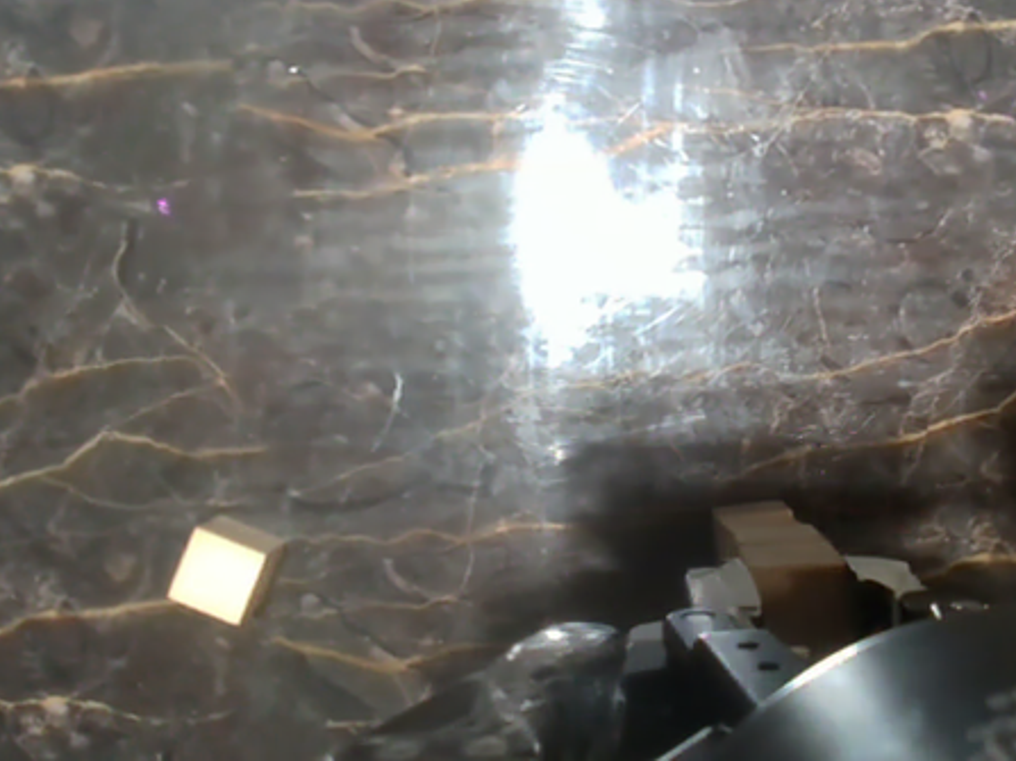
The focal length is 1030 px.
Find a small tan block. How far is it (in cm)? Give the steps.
Position in the image: (230, 555)
Edge pixels: (207, 614), (243, 526)
Apparent span = sqrt((243 - 207)**2 + (614 - 526)**2) = 95 px
Actual span ~ 2.4 cm
Distance = focal length * actual span / apparent span = 1030 * 2.4 / 95 = 26.0 cm
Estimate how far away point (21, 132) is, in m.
0.282
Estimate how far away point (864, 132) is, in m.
0.285
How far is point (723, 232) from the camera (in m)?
0.285
